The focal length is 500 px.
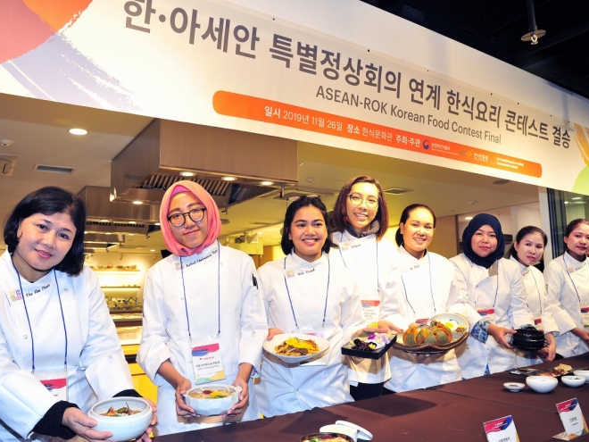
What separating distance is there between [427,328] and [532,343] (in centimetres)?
80

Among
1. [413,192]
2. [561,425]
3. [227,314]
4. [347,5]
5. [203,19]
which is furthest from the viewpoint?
[413,192]

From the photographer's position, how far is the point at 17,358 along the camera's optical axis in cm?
161

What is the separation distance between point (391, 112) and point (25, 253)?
234 cm

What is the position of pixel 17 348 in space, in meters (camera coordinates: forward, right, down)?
(1.61, -0.88, 0.41)

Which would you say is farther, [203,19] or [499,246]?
[499,246]

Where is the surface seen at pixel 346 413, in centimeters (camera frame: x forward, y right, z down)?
(173, 18, 66)

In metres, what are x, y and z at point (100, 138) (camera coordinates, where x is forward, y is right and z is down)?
(4.25, -1.63, -0.69)

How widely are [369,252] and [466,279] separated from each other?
876 mm

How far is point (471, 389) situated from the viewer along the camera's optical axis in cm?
213

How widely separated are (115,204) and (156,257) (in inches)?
373

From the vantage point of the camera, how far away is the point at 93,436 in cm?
131

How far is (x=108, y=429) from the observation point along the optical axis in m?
1.30

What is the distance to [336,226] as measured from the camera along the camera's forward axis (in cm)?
279

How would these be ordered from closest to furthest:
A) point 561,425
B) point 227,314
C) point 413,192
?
point 561,425, point 227,314, point 413,192

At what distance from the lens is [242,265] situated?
2.16m

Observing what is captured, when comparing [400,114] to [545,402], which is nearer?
[545,402]

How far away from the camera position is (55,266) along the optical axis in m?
1.75

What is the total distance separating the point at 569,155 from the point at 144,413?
14.2 feet

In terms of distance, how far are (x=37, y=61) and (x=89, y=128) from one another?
81.3 inches

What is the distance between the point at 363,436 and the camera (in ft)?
4.85

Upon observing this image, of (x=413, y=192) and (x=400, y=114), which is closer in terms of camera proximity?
(x=400, y=114)

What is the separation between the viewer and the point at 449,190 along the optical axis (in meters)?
6.95
